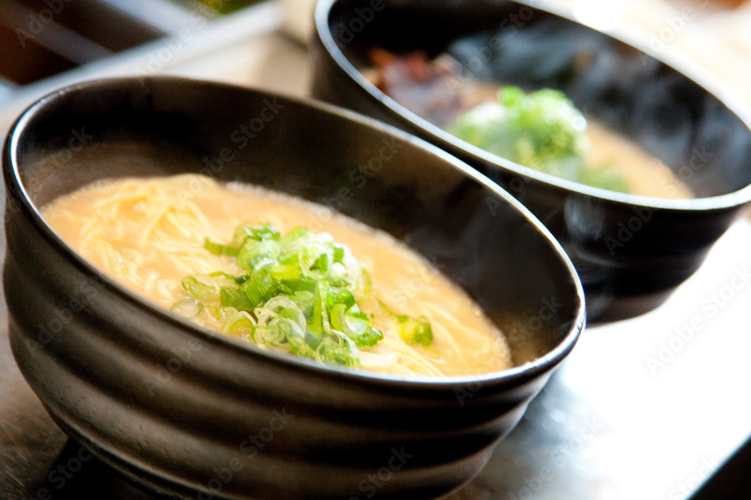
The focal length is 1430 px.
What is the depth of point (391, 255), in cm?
55.1
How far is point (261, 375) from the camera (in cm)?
40.2
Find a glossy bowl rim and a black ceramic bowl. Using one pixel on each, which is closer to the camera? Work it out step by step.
Glossy bowl rim: at (277, 355), depth ~ 40.0 cm
Black ceramic bowl: at (602, 89), depth ~ 68.9 cm
Depths: 40.0 < 68.9
Answer: glossy bowl rim
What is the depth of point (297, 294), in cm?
47.0
